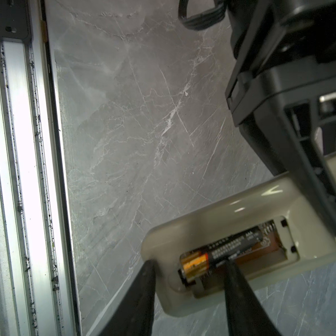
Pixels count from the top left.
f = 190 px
- wrist cam up-down from the gripper axis to the battery at 233,244 (cm; count down as positive): -1
- the battery at 233,244 left/right of gripper: right
- the remote control at 236,209 from gripper fingertips (cm): 4
